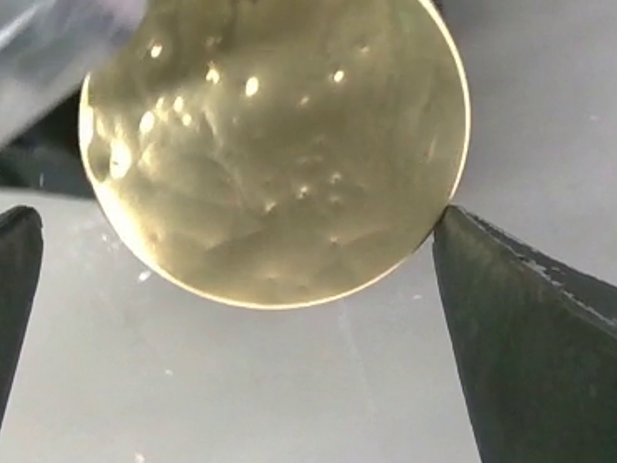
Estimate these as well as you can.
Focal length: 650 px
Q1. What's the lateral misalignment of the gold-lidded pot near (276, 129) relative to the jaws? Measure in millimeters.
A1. Right 9 mm

